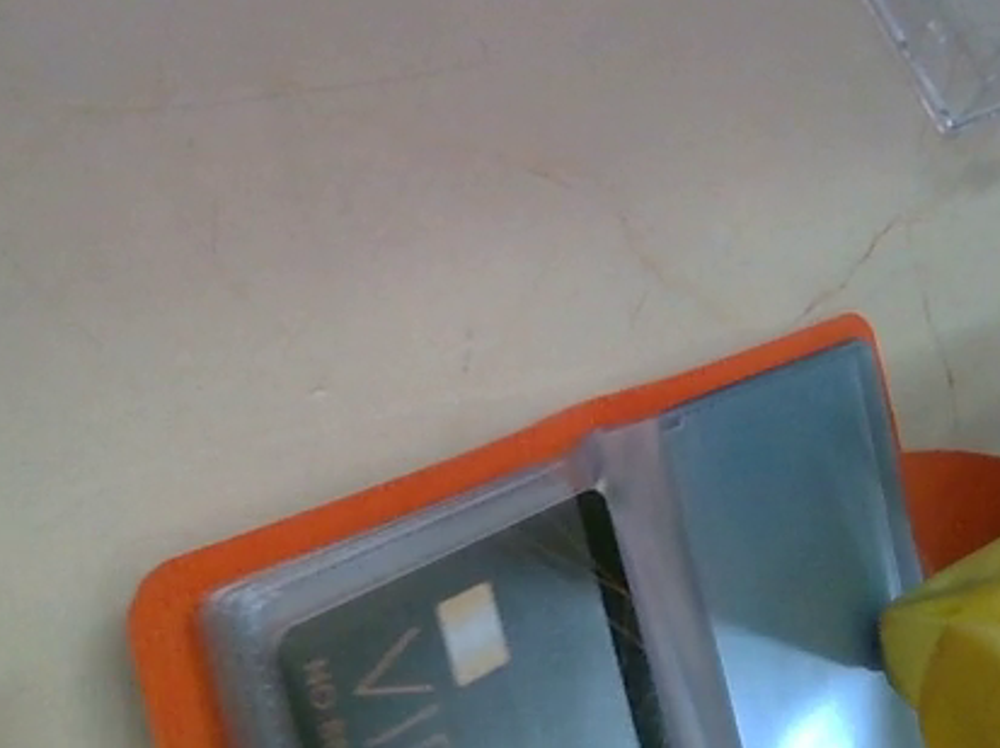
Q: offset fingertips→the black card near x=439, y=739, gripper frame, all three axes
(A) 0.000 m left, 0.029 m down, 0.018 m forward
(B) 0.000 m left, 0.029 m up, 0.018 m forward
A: (A)
